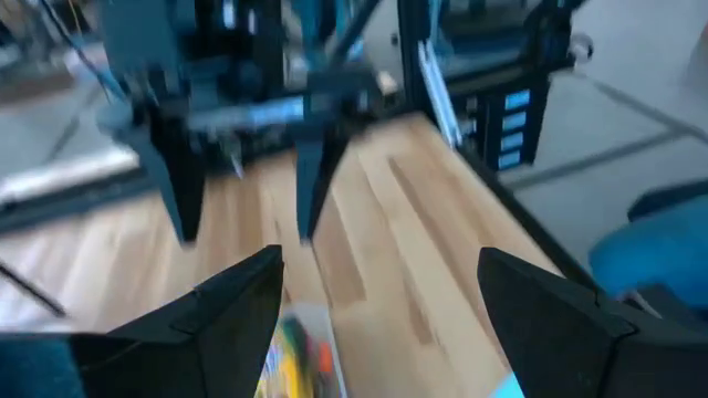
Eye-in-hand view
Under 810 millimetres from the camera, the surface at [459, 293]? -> Yes.
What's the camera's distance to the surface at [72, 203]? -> I'd say 55.4 centimetres.
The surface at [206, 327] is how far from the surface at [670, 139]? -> Around 212.7 centimetres.
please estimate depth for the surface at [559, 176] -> About 155.8 centimetres.
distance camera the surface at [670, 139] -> 159.5 centimetres, roughly.
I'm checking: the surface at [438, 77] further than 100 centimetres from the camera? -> No.
